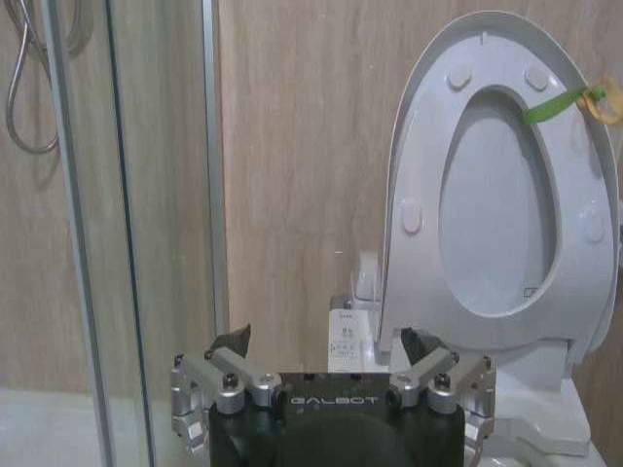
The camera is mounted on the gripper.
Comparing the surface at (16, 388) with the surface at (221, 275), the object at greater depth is the surface at (16, 388).
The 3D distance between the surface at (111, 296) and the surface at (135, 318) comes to 4.7 cm.
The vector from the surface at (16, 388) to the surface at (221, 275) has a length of 77.0 cm.
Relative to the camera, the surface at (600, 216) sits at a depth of 50.8 cm.
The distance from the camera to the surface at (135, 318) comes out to 47.7 cm.
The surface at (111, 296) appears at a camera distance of 44.4 cm.
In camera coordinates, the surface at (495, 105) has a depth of 58.2 cm.
